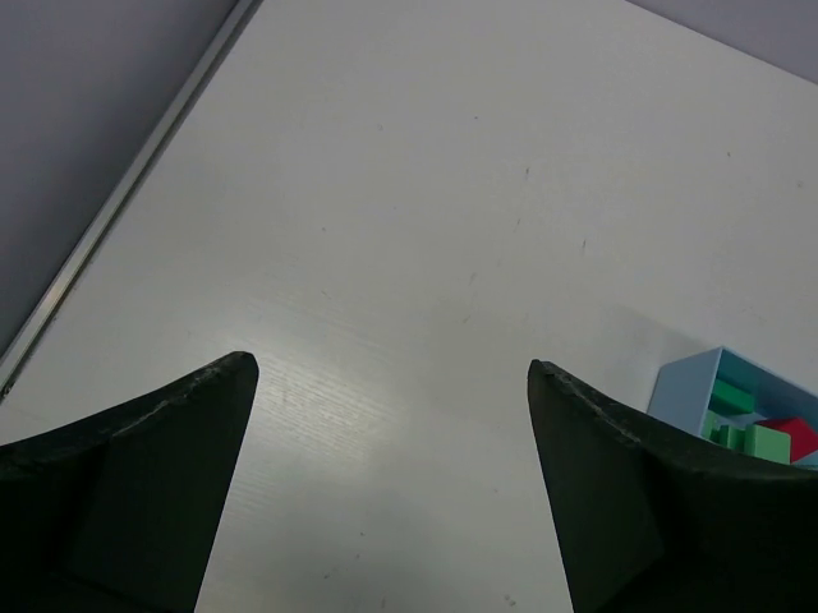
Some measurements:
Side of the red block at (805, 439) the gripper is on (as seen in the image): left
From the camera's view, the hand is located, with respect to the small green block at (731, 437), on the left.
